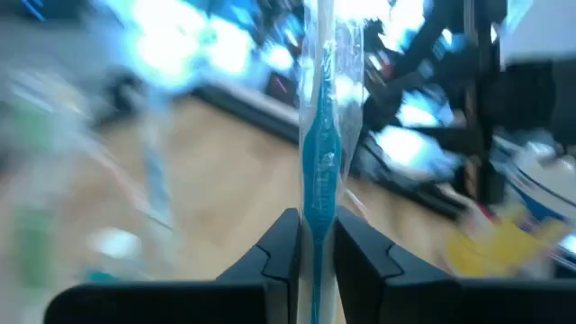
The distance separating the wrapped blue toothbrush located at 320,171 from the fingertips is 3 centimeters.
